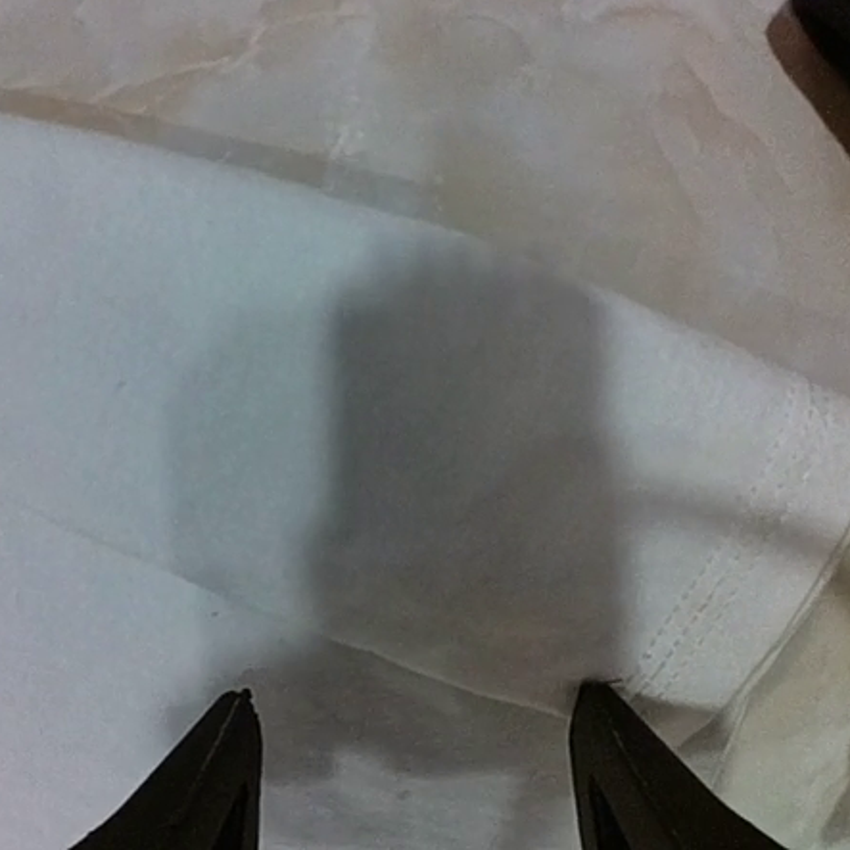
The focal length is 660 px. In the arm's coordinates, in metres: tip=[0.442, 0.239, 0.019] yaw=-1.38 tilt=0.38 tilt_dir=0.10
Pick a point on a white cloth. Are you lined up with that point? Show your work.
White cloth: at (411, 448)
Spot straight below the gripper: (413, 698)
Offset right in the picture ≈ 0.000 m
Offset up in the picture ≈ 0.045 m
Picture right, in the arm's axes = (cos(yaw), sin(yaw)) = (cos(-1.38), sin(-1.38)) = (0.190, -0.982)
Picture up, in the arm's axes = (-sin(yaw), cos(yaw)) = (0.982, 0.190)
Move = offset right * picture right + offset up * picture up = 0.000 * (0.190, -0.982) + 0.045 * (0.982, 0.190) = (0.044, 0.009) m
Goal = tip + move = (0.442, 0.239) + (0.044, 0.009) = (0.486, 0.248) m
Length of the move = sqrt(0.044^2 + 0.009^2) = 0.045 m
Lined up (within 0.02 m)? 0.045 >= 0.02, so no
